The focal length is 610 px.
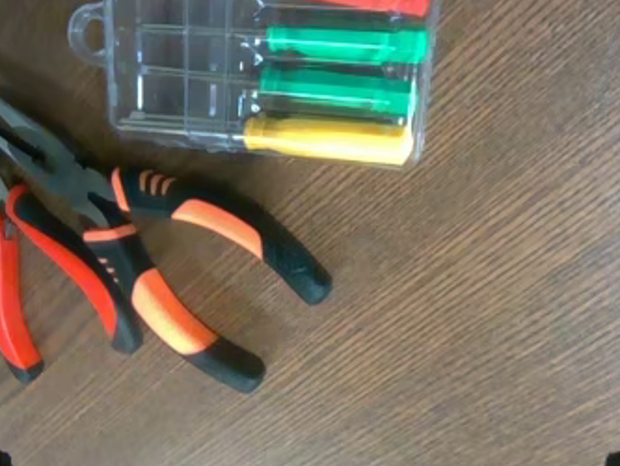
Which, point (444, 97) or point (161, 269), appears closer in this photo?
point (444, 97)

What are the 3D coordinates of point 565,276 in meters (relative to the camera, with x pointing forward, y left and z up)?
(0.207, -0.088, -0.015)

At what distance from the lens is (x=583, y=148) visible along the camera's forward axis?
0.643 feet

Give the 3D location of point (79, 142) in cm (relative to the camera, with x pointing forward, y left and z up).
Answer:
(24.5, 9.3, 3.6)

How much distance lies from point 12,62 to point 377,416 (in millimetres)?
204

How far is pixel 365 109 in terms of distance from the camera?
198 mm

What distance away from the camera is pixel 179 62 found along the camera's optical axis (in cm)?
22.2

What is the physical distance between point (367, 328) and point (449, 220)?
0.171 feet

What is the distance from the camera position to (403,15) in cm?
19.1

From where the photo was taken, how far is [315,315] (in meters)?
0.235

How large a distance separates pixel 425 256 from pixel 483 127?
0.160ft

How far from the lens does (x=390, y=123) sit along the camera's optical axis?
0.643 feet

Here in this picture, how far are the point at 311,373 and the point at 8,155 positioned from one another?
153 mm

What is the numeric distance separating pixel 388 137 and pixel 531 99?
0.049 metres

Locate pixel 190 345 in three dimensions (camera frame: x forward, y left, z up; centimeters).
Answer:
(23.6, 4.7, -4.4)

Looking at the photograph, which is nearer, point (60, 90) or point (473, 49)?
point (473, 49)

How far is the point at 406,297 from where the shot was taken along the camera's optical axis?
0.224m

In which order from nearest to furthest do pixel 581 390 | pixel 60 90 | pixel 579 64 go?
pixel 579 64
pixel 581 390
pixel 60 90

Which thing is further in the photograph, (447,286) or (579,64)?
(447,286)

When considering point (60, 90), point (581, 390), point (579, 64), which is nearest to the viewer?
point (579, 64)

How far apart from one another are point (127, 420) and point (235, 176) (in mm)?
128

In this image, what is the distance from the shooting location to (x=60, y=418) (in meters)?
0.284

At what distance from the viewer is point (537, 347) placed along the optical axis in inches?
8.47
